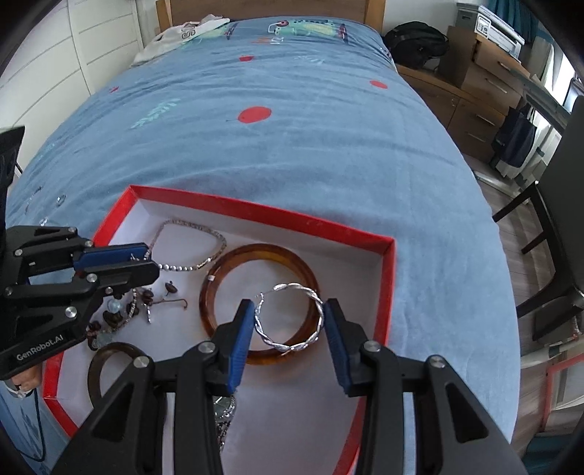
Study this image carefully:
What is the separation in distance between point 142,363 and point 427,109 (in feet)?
1.795

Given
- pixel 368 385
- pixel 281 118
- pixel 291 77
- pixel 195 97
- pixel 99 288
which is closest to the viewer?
pixel 368 385

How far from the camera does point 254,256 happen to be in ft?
0.476

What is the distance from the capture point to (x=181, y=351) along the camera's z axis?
0.119 meters

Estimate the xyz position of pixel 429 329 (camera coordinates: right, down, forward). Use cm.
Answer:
(9.2, 5.5, 11.9)

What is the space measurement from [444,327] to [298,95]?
343 millimetres

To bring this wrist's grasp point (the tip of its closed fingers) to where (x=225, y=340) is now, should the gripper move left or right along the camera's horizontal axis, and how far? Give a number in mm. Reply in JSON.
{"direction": "left", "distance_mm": 27}

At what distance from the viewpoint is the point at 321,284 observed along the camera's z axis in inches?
5.27

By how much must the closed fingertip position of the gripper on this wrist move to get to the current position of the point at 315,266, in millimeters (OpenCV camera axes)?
(16, -24, 10)

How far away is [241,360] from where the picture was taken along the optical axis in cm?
8.1

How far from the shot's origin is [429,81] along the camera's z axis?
78.4 centimetres

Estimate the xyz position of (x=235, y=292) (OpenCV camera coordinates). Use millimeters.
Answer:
(-34, 29, 137)

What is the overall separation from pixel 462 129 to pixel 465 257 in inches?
55.76

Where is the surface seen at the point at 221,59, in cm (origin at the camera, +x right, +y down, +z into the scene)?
(-19.2, -52.5, 44.8)

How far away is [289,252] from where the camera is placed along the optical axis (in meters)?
0.140

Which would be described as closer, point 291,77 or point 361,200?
point 361,200

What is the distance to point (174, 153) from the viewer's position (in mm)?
214

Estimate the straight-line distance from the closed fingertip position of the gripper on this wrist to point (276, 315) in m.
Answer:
0.010

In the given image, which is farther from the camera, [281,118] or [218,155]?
[281,118]

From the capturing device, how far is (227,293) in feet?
0.449

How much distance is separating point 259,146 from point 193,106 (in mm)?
184

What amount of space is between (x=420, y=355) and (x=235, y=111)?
0.330m

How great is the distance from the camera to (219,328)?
9.0 centimetres

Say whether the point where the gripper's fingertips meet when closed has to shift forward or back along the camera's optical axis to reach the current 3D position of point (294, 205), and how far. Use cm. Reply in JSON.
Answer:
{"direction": "forward", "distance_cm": 3.8}

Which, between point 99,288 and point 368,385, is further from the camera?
point 99,288

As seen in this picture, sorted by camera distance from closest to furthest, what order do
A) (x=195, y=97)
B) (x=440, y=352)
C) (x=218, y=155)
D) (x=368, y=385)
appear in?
(x=368, y=385)
(x=440, y=352)
(x=218, y=155)
(x=195, y=97)

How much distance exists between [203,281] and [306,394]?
0.092 meters
